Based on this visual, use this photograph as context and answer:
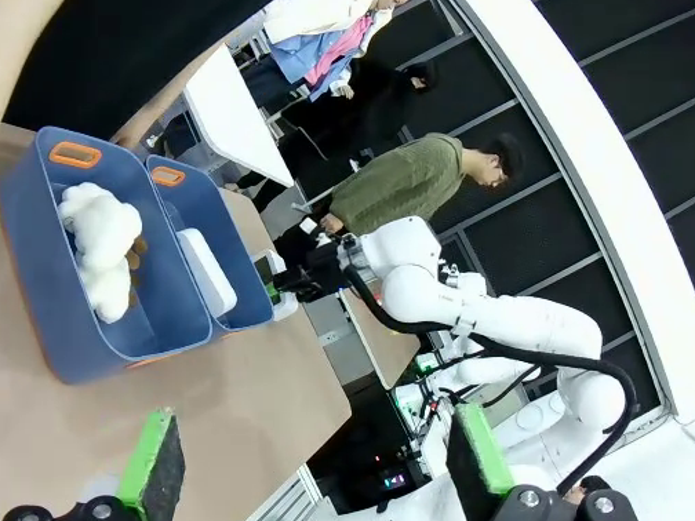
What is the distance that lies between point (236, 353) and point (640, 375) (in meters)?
4.276

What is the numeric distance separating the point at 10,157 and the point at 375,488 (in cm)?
265.9

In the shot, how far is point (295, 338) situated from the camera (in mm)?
1057

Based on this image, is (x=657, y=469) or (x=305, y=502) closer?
(x=305, y=502)

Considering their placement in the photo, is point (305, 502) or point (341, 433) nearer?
point (305, 502)

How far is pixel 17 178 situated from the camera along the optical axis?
45.0 cm

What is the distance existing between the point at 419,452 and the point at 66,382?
1.859m

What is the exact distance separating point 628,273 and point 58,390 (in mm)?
4237

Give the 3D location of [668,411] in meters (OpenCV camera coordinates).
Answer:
(2.874, 1.288, 3.671)

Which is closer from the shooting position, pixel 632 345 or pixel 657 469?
pixel 657 469

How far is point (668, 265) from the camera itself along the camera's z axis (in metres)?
3.625

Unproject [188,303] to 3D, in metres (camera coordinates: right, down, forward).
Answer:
(-0.199, 0.053, 0.602)

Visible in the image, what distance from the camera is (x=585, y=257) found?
13.410 ft

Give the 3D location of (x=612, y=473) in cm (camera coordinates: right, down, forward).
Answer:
(213.8, 164.9, 333.7)

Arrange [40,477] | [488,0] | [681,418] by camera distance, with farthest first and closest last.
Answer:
1. [488,0]
2. [681,418]
3. [40,477]

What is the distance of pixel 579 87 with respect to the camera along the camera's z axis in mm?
3830

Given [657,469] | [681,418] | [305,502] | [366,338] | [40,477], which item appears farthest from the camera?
[681,418]

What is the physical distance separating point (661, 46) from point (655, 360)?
2.764m

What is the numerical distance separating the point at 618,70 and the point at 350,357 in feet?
11.013

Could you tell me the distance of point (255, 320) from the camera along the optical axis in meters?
0.790

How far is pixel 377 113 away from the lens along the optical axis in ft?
10.685

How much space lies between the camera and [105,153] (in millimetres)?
581

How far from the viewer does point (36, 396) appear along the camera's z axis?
0.407 metres
